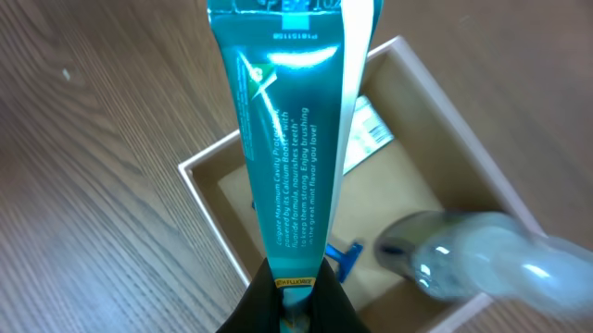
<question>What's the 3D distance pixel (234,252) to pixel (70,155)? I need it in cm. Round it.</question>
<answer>approx 22cm</answer>
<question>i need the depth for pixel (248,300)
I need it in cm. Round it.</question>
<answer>Looks like 7cm.</answer>
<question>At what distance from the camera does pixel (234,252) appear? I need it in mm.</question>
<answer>I'd estimate 205mm.</answer>
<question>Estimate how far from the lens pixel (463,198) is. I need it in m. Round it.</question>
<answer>I'd say 0.26m.</answer>
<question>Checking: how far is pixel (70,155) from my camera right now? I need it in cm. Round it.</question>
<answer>About 31cm from the camera.</answer>
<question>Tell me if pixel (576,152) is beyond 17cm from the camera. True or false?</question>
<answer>True</answer>
